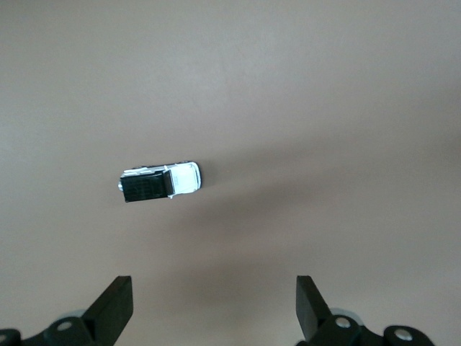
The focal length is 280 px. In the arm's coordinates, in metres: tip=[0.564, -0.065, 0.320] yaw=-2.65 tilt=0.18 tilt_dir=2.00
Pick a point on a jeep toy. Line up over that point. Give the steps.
Jeep toy: pixel (159, 182)
Going straight down, the gripper lands at: (228, 161)
Offset right in the image ≈ -0.110 m
Offset up in the image ≈ -0.023 m
Image right, in the arm's axes = (cos(yaw), sin(yaw)) = (cos(-2.65), sin(-2.65)) = (-0.882, -0.472)
Image up, in the arm's axes = (-sin(yaw), cos(yaw)) = (0.472, -0.882)
Move = offset right × image right + offset up × image up = -0.110 × (-0.882, -0.472) + (-0.023) × (0.472, -0.882) = (0.086, 0.072) m
New position = tip + move = (0.564, -0.065) + (0.086, 0.072) = (0.650, 0.007) m
Length of the move = √(0.086² + 0.072²) = 0.112 m
Lined up before the move (within 0.02 m)? 0.112 ≥ 0.02, so no
